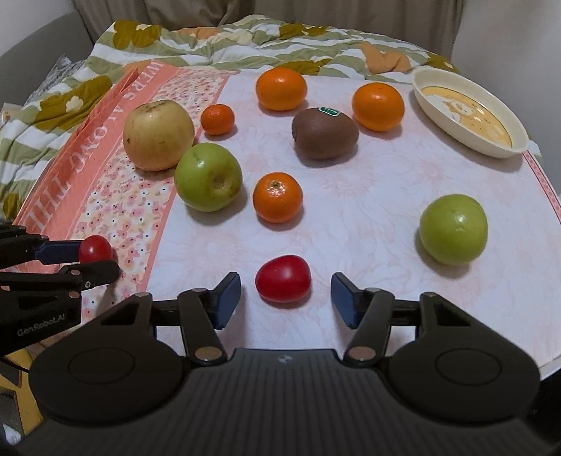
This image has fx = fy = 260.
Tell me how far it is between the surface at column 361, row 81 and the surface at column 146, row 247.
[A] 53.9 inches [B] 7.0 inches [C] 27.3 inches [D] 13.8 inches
D

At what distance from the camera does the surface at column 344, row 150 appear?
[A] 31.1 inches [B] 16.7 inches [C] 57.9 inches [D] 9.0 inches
D

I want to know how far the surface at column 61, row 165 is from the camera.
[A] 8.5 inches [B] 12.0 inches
A

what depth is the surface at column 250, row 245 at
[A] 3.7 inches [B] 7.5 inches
B

